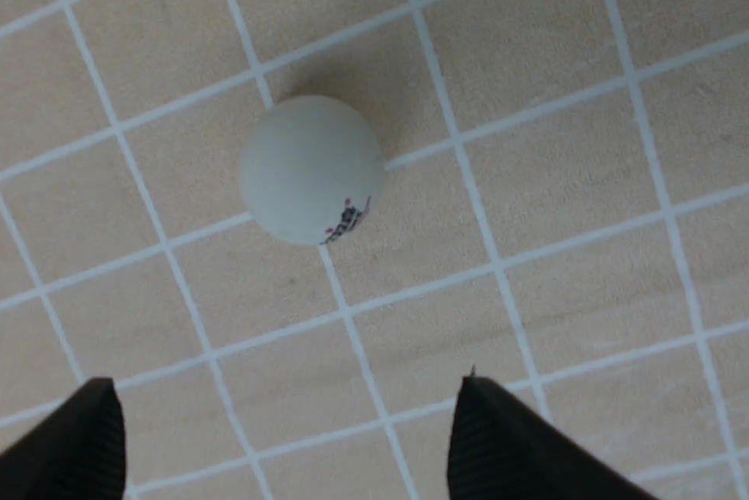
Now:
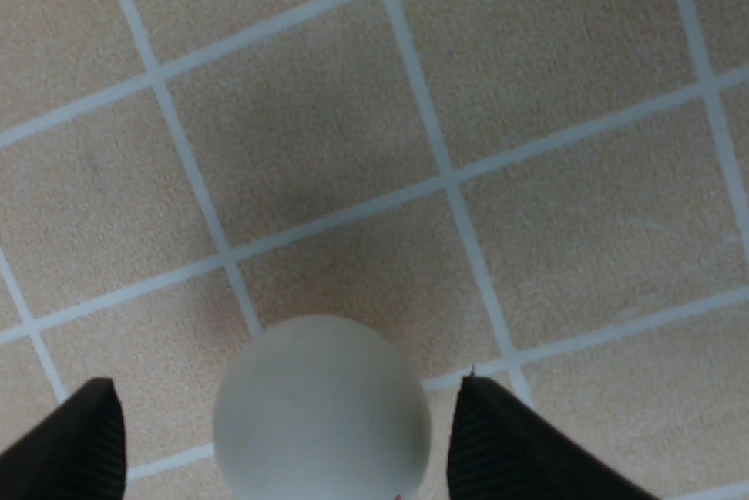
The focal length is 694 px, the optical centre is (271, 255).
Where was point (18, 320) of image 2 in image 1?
[108, 123]
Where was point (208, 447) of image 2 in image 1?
[244, 214]
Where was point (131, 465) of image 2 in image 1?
[188, 230]
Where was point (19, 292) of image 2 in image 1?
[109, 102]
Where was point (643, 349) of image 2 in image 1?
[549, 127]
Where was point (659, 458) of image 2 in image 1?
[562, 208]
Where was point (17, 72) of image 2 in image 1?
out of view
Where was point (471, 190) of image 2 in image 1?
[430, 13]
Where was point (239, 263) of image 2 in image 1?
[265, 75]
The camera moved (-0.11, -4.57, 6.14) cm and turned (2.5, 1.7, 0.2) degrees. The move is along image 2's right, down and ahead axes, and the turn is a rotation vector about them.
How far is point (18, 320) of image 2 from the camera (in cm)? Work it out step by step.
In image 1: (108, 123)
Lens distortion: small
With the camera's turn undone = (108, 123) rotated by (-2.5, -1.7, -0.2) degrees = (87, 154)
Shift in y = 154 − 320 = -166 px
Pixels from centre = 154 − 255 = -101 px
Depth = (focal length × move down − pixels from centre × move ahead) ÷ shift = (694 × (-4.57) − (-101) × 6.14) ÷ (-166) = (-3171.58 − (-620.14)) ÷ (-166) = -2551.44 ÷ (-166) = 15.4 cm
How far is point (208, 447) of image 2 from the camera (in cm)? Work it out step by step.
In image 1: (244, 214)
Lens distortion: small
With the camera's turn undone = (244, 214) rotated by (-2.5, -1.7, -0.2) degrees = (223, 244)
Shift in y = 244 − 447 = -203 px
Pixels from centre = 244 − 255 = -11 px
Depth = (focal length × move down − pixels from centre × move ahead) ÷ shift = (694 × (-4.57) − (-11) × 6.14) ÷ (-203) = (-3171.58 − (-67.54)) ÷ (-203) = -3104.04 ÷ (-203) = 15.3 cm
